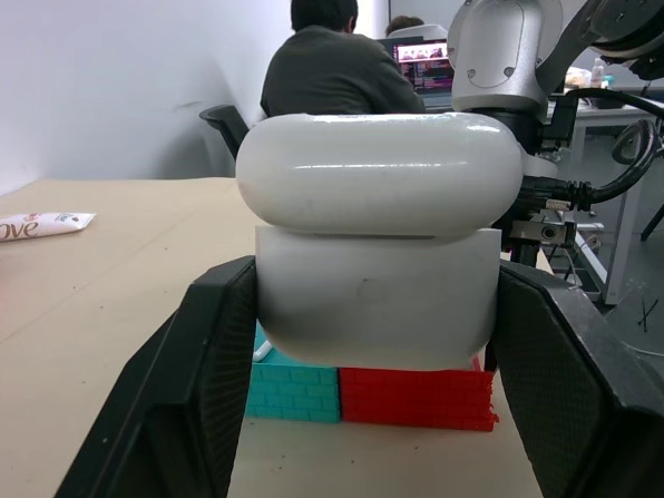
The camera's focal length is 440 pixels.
[INFO] dist the white case at <377, 254> to the person at <329, 70>: 111 cm
[INFO] est. distance the spot at <476, 263> to the tube at <35, 224>: 62 cm
[INFO] sensor-to-spot at <345, 428> distance: 24 cm
[INFO] the person at <329, 70> depth estimate: 110 cm
[INFO] depth gap the tube at <35, 224> vs the spot at <488, 271>: 47 cm
